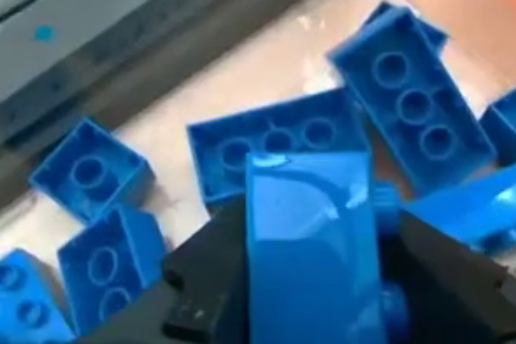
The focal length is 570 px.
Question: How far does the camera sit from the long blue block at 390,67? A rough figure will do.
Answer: I'd estimate 0.21 m.

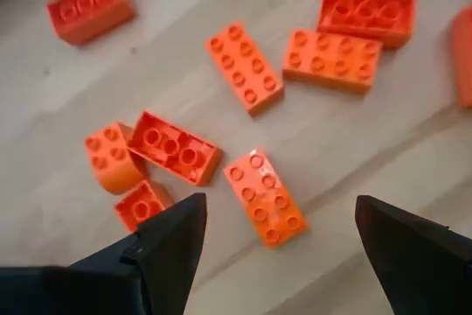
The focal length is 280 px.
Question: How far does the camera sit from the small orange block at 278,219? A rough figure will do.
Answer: I'd estimate 0.19 m.

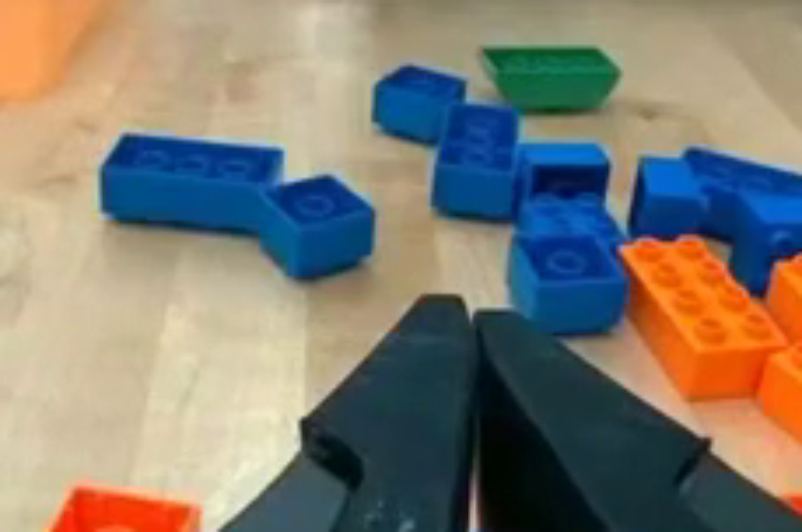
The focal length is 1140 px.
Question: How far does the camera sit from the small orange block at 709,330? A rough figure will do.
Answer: I'd estimate 0.36 m.

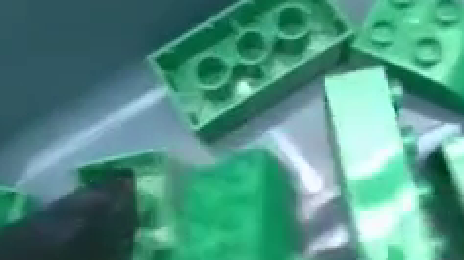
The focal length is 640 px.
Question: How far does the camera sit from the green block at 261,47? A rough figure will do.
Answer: I'd estimate 0.22 m.

